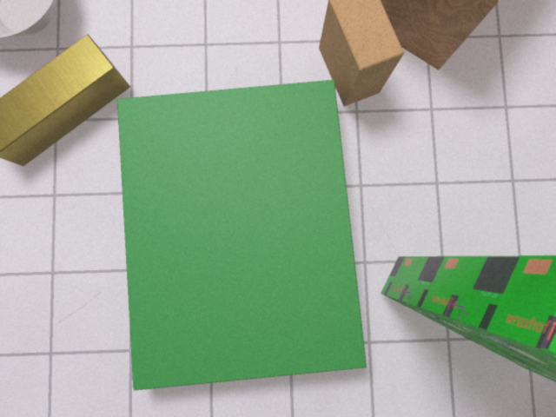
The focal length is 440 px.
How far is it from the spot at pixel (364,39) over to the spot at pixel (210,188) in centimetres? About 13.1cm.
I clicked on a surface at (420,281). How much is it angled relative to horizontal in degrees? About 90 degrees.
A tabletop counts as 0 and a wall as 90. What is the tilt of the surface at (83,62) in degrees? About 0 degrees.
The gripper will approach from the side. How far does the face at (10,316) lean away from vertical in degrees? About 90 degrees.
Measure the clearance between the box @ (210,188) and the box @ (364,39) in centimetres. About 0.6cm.
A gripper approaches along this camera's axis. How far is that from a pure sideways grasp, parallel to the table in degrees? About 84 degrees.
